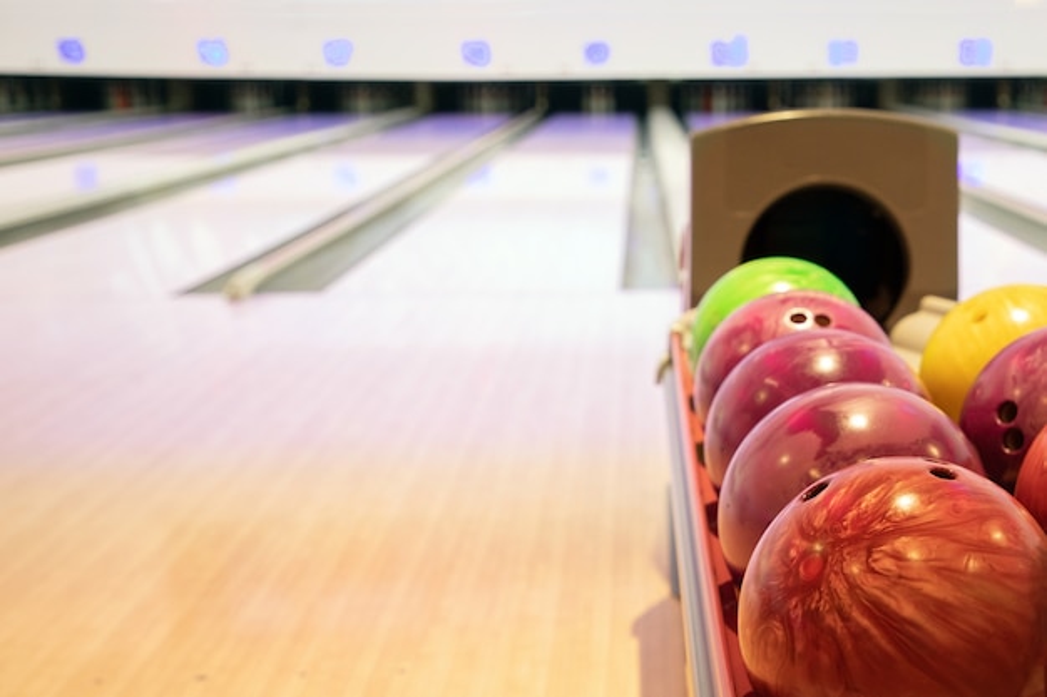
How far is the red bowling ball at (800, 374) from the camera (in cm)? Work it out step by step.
Opposite edges: (703, 457), (906, 363)
Actual size ≈ 23.4 cm
Apparent size = √((906 − 703)² + (457 − 363)²) = 224 px
Focal length ≈ 1160 px
Depth = focal length × actual size / apparent size = 1160 × 23.4 / 224 = 121.2 cm
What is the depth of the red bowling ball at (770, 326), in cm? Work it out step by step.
Opposite edges: (692, 398), (876, 321)
Actual size ≈ 24.5 cm
Apparent size = √((876 − 692)² + (398 − 321)²) = 199 px
Depth = focal length × actual size / apparent size = 1160 × 24.5 / 199 = 142.8 cm
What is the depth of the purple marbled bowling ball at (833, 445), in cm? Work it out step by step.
Opposite edges: (717, 535), (963, 433)
Actual size ≈ 23.0 cm
Apparent size = √((963 − 717)² + (535 − 433)²) = 266 px
Depth = focal length × actual size / apparent size = 1160 × 23.0 / 266 = 100.3 cm
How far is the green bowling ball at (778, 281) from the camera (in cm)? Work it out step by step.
Opposite edges: (688, 354), (853, 292)
Actual size ≈ 25.4 cm
Apparent size = √((853 − 688)² + (354 − 292)²) = 176 px
Depth = focal length × actual size / apparent size = 1160 × 25.4 / 176 = 167.4 cm
